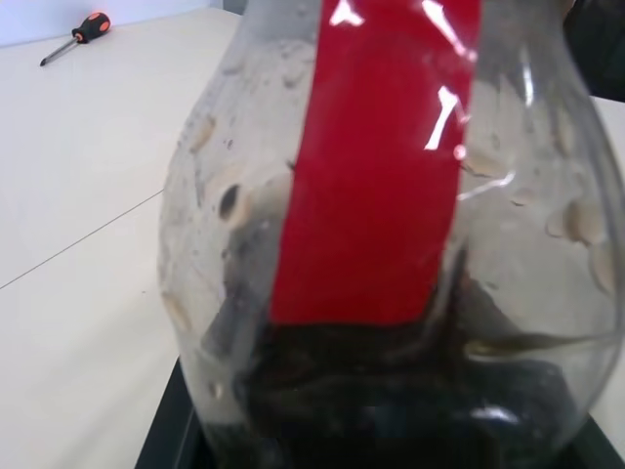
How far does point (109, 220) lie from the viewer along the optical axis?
0.266 m

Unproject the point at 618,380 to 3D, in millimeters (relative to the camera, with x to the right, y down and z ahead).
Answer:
(157, 73, 193)

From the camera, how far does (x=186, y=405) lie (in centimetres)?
6.3

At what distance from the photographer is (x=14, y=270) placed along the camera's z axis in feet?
0.729

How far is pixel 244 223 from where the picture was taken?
0.516 feet

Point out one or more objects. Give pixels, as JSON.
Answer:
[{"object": "bottle", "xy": [391, 244]}]

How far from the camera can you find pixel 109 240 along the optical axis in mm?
250

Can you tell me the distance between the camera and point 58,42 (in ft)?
1.771

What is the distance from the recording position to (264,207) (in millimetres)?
155

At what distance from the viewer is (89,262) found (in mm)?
233

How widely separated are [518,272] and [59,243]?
259 mm

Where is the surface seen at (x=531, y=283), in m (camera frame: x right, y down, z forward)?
(0.084, 0.018, 0.145)
